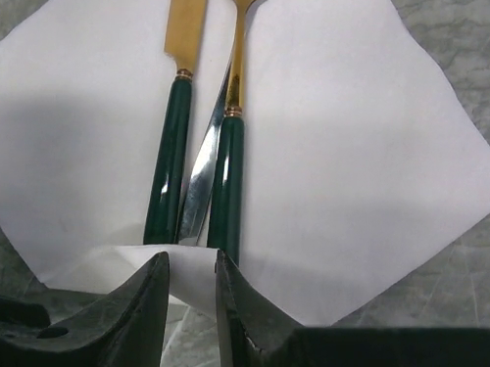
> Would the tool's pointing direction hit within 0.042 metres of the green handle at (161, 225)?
Yes
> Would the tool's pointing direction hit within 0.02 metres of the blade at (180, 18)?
No
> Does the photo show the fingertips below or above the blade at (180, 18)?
Below
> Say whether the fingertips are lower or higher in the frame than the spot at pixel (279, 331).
Higher
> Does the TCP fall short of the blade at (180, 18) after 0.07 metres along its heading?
Yes
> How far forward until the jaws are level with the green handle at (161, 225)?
Approx. 0.027 metres
